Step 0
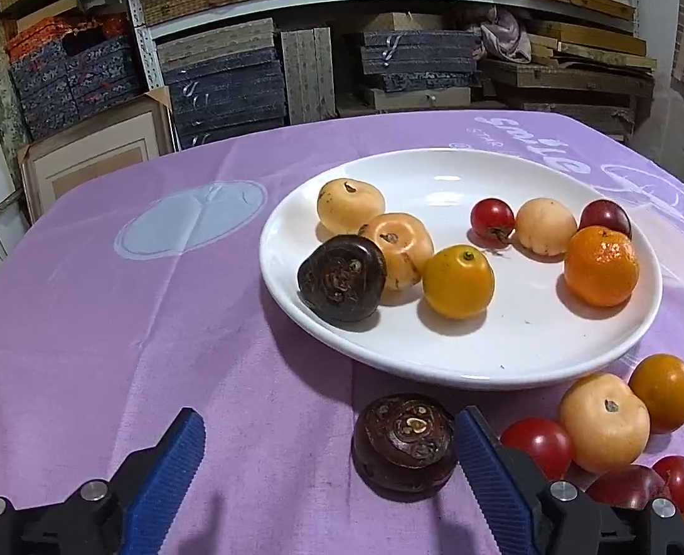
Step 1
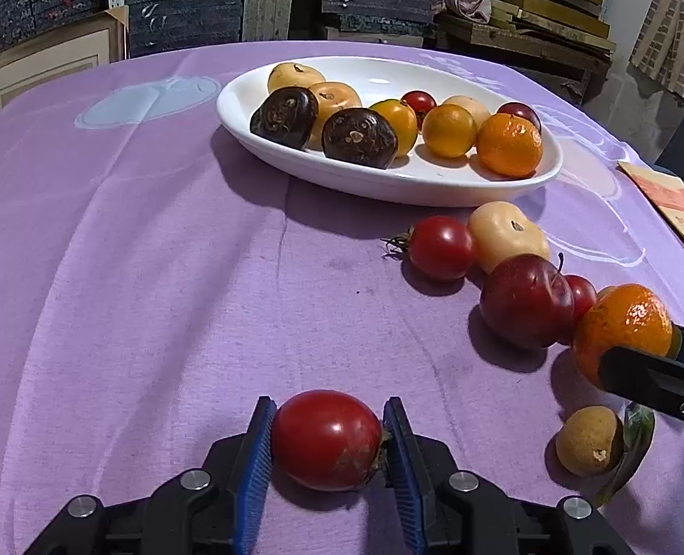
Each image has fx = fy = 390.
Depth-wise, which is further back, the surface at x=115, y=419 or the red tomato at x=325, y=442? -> Depth comparison of the surface at x=115, y=419 and the red tomato at x=325, y=442: the farther is the surface at x=115, y=419.
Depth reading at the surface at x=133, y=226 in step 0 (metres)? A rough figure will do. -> The depth at the surface at x=133, y=226 in step 0 is 0.37 metres.
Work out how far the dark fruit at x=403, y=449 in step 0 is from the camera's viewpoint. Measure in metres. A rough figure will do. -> The dark fruit at x=403, y=449 in step 0 is at a depth of 0.13 metres.
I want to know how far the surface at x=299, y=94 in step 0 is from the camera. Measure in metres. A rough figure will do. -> The distance between the lens and the surface at x=299, y=94 in step 0 is 1.20 metres.
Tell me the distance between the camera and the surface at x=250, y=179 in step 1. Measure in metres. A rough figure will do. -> Relative to the camera, the surface at x=250, y=179 in step 1 sits at a depth of 0.23 metres.
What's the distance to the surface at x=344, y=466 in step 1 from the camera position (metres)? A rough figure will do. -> The z-distance from the camera to the surface at x=344, y=466 in step 1 is 0.09 metres.
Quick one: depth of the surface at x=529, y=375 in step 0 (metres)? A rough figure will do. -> The depth of the surface at x=529, y=375 in step 0 is 0.13 metres.
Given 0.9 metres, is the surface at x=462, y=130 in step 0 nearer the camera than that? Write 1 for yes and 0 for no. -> 1
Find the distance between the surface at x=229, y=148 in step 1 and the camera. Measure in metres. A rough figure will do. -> The distance from the camera to the surface at x=229, y=148 in step 1 is 0.26 metres.
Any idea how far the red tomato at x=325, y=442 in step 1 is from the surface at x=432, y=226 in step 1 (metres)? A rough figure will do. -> The red tomato at x=325, y=442 in step 1 and the surface at x=432, y=226 in step 1 sit about 0.11 metres from each other.
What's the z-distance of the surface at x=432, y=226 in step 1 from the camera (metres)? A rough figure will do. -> The range from the camera to the surface at x=432, y=226 in step 1 is 0.17 metres.
